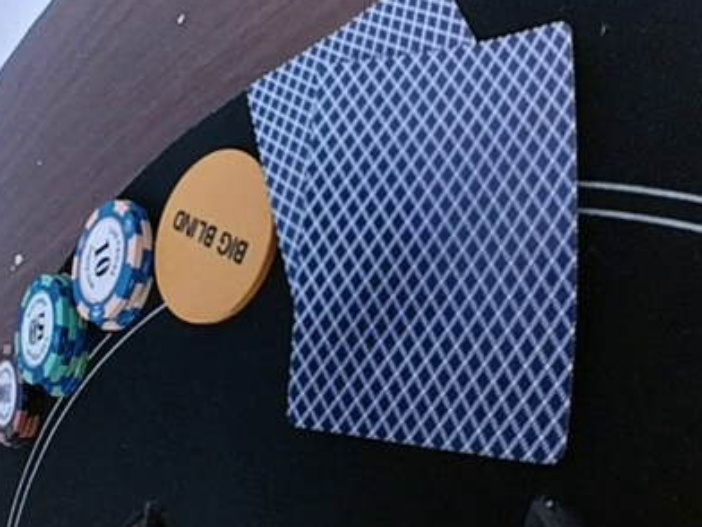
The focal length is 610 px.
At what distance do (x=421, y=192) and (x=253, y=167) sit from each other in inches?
2.04

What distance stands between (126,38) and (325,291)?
17.2 cm

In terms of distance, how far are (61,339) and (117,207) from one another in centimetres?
4.9

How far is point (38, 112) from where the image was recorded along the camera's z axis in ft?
0.933

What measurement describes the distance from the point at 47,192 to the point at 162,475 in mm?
154

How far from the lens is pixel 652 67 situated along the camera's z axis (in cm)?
10.2

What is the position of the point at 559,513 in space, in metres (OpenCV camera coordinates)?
(0.033, 0.040, 0.088)

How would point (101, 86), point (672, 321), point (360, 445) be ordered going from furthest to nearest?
point (101, 86)
point (360, 445)
point (672, 321)

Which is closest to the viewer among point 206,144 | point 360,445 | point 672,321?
point 672,321

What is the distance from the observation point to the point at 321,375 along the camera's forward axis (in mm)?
131

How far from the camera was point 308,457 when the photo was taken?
13.2 cm

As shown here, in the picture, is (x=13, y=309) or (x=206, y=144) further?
(x=13, y=309)

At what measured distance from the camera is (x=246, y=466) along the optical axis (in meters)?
0.142

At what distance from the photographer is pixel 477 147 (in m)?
0.121

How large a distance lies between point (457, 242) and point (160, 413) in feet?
0.331

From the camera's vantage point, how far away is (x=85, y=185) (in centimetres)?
22.8

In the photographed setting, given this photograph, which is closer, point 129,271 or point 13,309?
point 129,271

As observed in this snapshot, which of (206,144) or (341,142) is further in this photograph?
(206,144)

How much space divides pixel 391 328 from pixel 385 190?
3.0cm

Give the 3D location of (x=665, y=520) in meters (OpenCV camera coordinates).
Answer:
(0.052, 0.043, 0.086)

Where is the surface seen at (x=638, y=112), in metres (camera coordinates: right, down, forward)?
(0.054, -0.027, 0.102)

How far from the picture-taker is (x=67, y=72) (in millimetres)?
271

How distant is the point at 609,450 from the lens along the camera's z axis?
0.310ft
